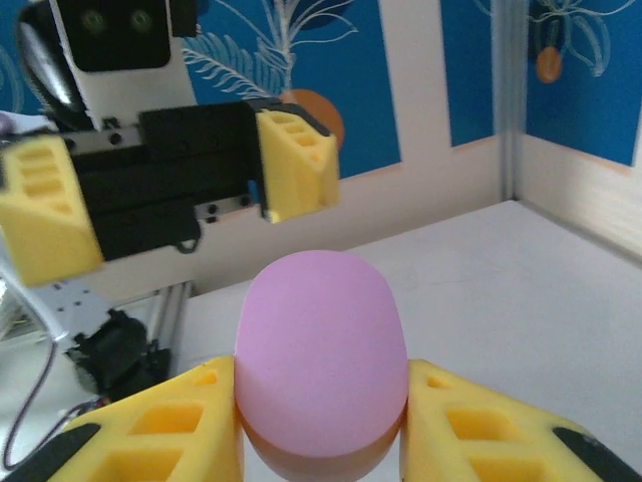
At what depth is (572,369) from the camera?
45.7 centimetres

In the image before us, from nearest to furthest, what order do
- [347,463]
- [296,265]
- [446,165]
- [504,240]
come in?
[347,463] → [296,265] → [504,240] → [446,165]

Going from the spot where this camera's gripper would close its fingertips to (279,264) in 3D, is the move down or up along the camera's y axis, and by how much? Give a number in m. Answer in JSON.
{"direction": "up", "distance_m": 0.027}

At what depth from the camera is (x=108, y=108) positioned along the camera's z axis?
186 millimetres

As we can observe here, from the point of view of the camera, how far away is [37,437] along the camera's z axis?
21.79 inches

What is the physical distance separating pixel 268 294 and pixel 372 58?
70.9 cm

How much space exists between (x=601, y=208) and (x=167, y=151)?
0.718 metres

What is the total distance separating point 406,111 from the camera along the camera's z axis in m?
0.766

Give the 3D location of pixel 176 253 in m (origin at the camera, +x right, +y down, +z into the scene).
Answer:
(-0.290, 0.029, 0.803)

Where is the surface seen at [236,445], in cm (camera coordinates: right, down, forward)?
(-1.5, 3.8, 7.2)

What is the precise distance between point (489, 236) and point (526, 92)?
29.0cm

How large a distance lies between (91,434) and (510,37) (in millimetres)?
864

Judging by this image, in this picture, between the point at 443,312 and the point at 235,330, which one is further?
the point at 235,330

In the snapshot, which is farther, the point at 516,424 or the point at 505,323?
the point at 505,323

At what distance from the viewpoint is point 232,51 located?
0.665 metres

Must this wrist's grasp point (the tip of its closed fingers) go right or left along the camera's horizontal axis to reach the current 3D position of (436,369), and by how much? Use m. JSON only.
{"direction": "right", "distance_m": 0.024}

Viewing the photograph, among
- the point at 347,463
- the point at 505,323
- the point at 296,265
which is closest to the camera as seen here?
the point at 347,463

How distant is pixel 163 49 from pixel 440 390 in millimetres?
178

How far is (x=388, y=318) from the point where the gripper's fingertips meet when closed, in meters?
0.022

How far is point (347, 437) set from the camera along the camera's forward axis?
7.7 centimetres

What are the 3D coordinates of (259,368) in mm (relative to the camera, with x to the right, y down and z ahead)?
(-13, 28, 85)

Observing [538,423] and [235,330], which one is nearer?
[538,423]

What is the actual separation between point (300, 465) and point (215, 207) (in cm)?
15.8

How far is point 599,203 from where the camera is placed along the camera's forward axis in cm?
65.5

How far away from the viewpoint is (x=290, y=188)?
175 mm

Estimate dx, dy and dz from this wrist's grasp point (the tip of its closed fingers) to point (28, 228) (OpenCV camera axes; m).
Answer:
(-0.090, -0.038, 0.026)

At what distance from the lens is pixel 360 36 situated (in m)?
0.692
